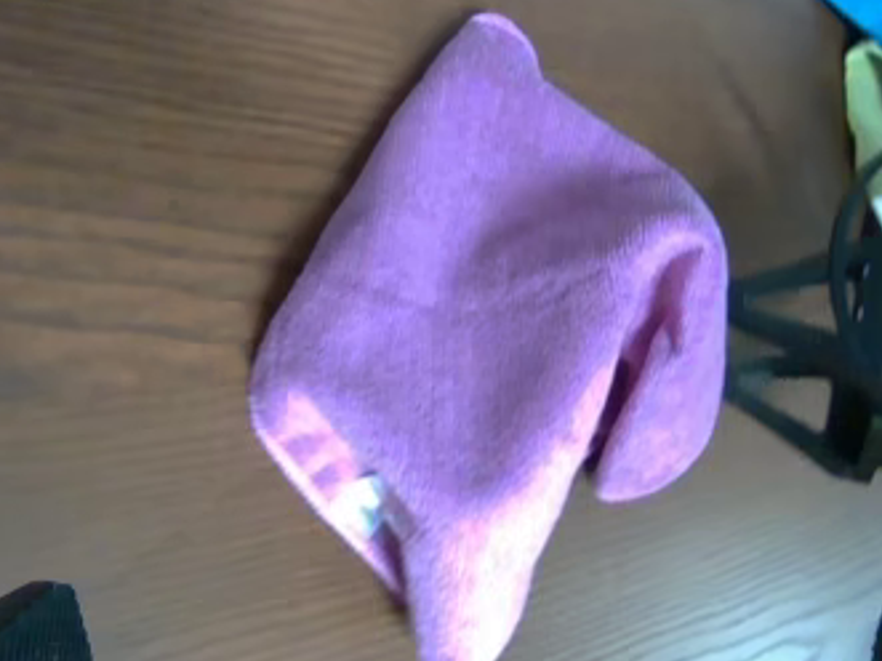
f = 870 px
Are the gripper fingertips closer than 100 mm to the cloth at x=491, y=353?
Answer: Nope.
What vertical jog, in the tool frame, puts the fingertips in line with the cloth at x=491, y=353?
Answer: Down by 64 mm.
